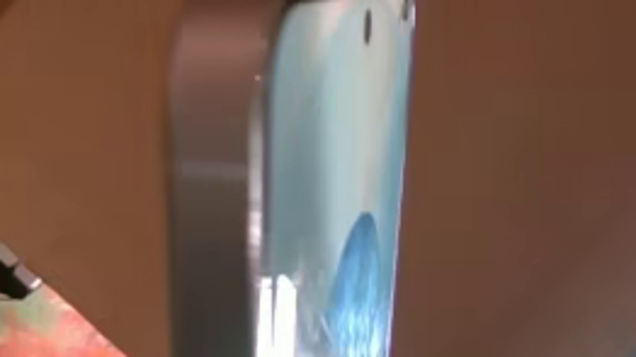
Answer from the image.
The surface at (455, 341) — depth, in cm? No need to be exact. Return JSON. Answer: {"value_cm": 93}
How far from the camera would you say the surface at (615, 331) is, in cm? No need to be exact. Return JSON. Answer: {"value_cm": 93}
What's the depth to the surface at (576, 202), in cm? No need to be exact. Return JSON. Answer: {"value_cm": 91}
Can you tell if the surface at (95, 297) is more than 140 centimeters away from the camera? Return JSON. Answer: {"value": false}
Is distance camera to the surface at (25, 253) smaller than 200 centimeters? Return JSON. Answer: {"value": true}
